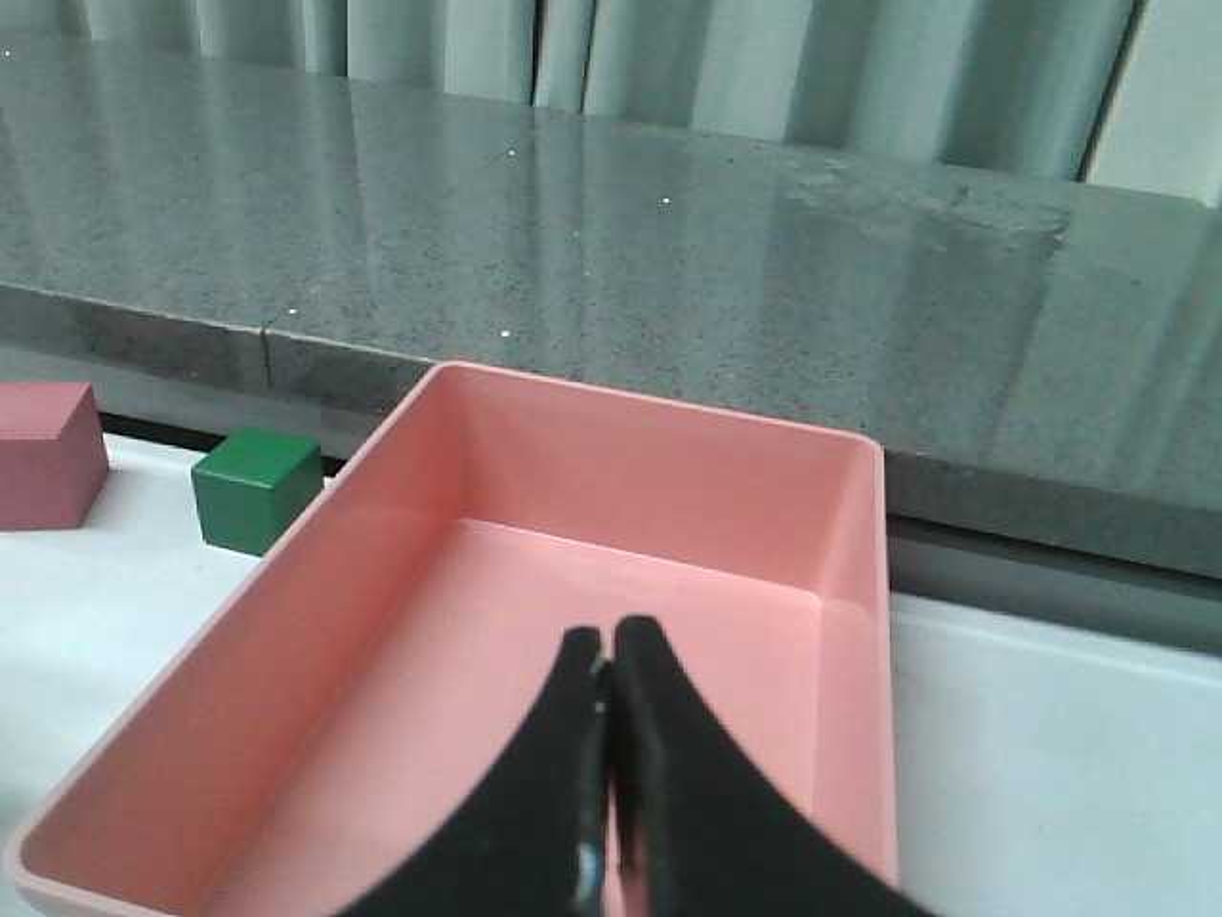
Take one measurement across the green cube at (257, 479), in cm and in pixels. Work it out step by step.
True size: about 7.3 cm
Edge pixels: (203, 534), (300, 437)
Size in pixels = sqrt((300 - 203)^2 + (534 - 437)^2) = 137 px
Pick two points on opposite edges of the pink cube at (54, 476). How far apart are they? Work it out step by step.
True size: about 8.1 cm
Edge pixels: (54, 383), (54, 528)
Size in pixels = 528 - 383 = 145 px
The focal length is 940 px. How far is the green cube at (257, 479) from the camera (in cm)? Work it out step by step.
Depth = focal length * true size / size in pixels = 940 * 7.3 / 137 = 50.1 cm
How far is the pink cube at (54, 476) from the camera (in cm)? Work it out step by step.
Depth = focal length * true size / size in pixels = 940 * 8.1 / 145 = 52.5 cm
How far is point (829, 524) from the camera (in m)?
0.50
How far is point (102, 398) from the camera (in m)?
0.60
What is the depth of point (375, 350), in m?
0.53
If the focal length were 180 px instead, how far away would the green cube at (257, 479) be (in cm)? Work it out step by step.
Depth = focal length * true size / size in pixels = 180 * 7.3 / 137 = 9.6 cm
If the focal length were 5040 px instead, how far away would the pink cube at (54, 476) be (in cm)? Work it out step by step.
Depth = focal length * true size / size in pixels = 5040 * 8.1 / 145 = 281.5 cm
